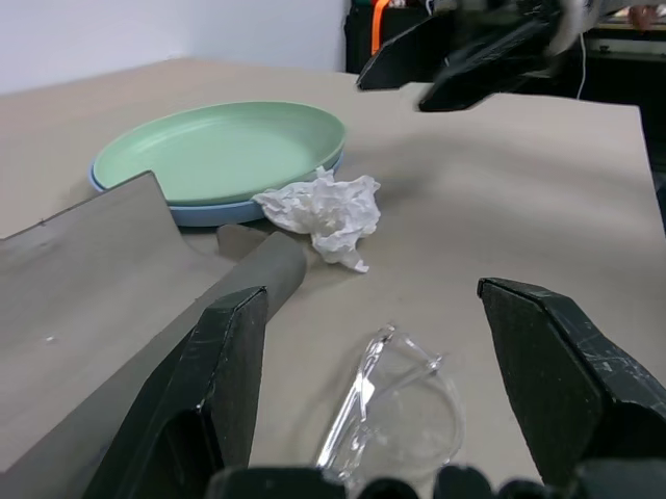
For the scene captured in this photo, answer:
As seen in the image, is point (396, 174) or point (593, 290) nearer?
point (593, 290)

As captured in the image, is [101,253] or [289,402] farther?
[101,253]

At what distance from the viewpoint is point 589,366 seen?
2.50 inches

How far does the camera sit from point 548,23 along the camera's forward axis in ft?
0.671

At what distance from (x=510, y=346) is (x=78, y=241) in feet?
0.648

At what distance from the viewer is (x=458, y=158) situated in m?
0.366

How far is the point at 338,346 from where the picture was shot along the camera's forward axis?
188 millimetres

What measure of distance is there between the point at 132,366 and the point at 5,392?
0.065 metres

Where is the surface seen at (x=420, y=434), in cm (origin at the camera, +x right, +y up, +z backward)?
(3.3, -6.9, -15.5)

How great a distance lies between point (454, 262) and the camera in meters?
0.241

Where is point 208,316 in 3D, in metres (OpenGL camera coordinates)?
(-0.024, -0.012, -0.079)

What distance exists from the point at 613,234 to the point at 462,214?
97mm

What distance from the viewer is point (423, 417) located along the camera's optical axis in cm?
16.0

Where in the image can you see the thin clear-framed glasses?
(395,406)

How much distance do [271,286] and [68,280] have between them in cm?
9.9

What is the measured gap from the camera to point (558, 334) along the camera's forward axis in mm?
71

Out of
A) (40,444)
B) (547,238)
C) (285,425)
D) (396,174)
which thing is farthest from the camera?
(396,174)

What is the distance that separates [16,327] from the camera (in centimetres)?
18.4
